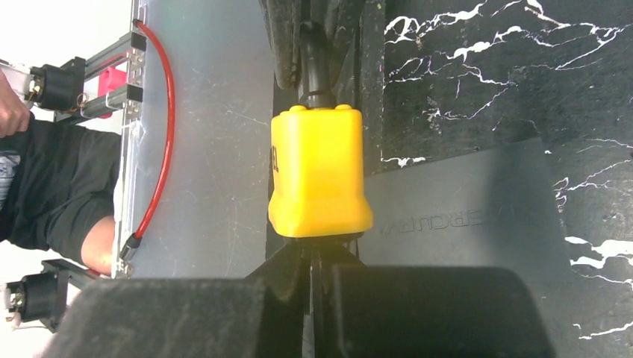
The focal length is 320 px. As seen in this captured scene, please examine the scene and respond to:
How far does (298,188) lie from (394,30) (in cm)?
29.4

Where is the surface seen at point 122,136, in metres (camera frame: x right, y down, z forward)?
(-0.425, -0.101, 0.703)

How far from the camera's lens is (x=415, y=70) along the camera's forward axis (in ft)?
1.012

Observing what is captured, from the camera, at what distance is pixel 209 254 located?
485 millimetres

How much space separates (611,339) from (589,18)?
0.224m

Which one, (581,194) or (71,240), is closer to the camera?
(581,194)

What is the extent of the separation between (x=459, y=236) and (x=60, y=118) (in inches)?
40.63

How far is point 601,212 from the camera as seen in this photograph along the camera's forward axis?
0.220 meters

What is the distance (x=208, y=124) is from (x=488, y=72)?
1.298 feet

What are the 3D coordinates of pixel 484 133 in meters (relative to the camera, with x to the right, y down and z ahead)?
(0.140, -0.041, 0.268)

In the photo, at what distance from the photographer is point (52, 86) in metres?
0.774

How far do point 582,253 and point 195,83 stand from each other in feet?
1.786

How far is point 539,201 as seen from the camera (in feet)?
0.728

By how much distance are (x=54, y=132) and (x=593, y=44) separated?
1146 mm

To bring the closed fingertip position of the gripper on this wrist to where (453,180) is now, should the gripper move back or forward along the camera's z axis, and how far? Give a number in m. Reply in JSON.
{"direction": "forward", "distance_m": 0.108}

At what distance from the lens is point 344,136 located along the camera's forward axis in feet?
0.285

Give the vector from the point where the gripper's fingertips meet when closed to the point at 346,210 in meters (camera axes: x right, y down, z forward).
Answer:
(0.016, -0.010, -0.061)

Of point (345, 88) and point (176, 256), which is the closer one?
point (345, 88)

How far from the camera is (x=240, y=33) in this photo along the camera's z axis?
475 mm

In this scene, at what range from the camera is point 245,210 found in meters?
0.441

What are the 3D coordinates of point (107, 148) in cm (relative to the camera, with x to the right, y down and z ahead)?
(-60.3, -9.9, 92.5)

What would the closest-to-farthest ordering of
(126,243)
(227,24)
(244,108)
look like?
(244,108), (227,24), (126,243)

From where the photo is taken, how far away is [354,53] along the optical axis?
0.356m

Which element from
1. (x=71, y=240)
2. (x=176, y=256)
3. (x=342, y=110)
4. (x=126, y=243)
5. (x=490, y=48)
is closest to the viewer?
(x=342, y=110)

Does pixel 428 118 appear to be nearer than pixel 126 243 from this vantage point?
Yes

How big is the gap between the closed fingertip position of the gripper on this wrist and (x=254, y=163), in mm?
299

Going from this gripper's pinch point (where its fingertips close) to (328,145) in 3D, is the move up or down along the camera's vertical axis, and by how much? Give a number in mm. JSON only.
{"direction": "up", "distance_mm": 28}
